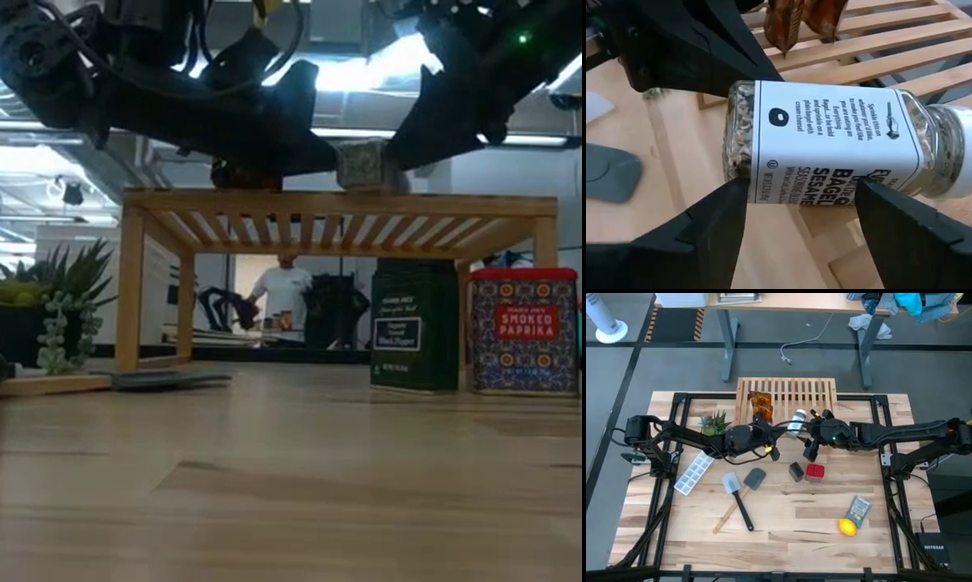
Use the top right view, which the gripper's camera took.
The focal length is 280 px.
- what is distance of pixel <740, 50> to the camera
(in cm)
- About 12.9 cm
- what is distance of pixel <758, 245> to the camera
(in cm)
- About 28.5 cm
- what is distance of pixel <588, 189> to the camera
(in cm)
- About 28.9 cm
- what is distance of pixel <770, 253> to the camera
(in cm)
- About 28.1 cm
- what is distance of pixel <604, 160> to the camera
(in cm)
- About 31.0 cm
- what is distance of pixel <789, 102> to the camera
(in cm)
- About 11.1 cm
